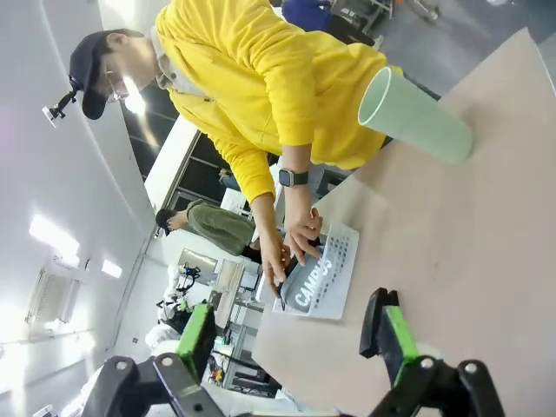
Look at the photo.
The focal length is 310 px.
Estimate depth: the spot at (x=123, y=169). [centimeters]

373.7

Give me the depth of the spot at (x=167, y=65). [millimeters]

706

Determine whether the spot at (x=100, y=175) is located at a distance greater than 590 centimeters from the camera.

No.

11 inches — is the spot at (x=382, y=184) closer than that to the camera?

No.

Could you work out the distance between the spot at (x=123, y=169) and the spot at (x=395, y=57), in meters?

3.497

